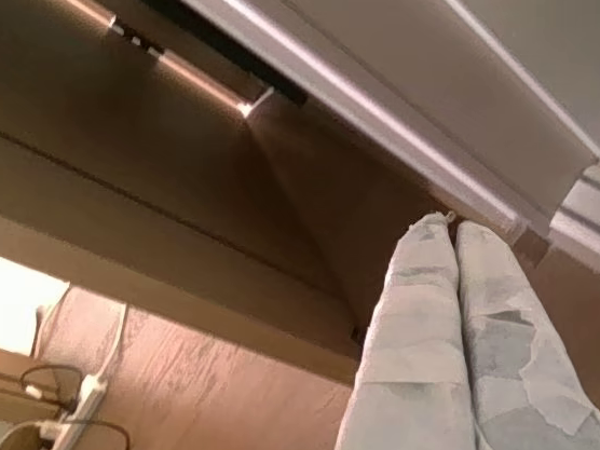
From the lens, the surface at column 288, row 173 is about 1382 millimeters away.
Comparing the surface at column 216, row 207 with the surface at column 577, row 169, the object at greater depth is the surface at column 216, row 207.
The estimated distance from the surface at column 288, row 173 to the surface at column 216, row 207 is 360 millimeters.
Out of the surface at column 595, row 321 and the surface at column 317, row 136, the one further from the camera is the surface at column 317, row 136.
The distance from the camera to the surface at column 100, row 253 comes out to 727 millimeters.
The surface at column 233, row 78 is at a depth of 1535 millimeters.
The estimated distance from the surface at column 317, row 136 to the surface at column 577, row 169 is 649 millimeters.
